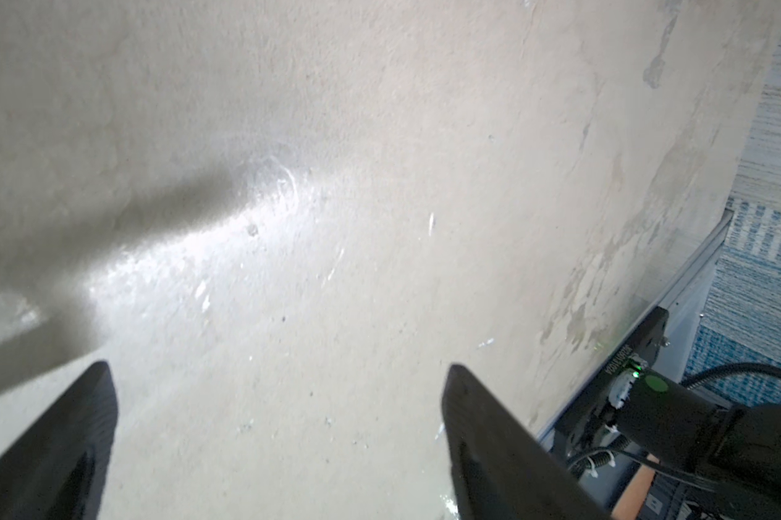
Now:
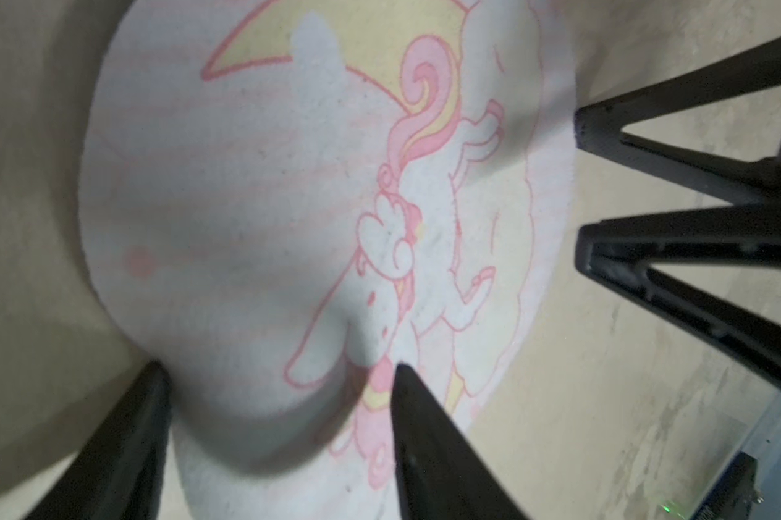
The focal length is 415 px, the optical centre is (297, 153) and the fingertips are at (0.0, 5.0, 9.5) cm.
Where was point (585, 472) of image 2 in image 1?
[544, 277]
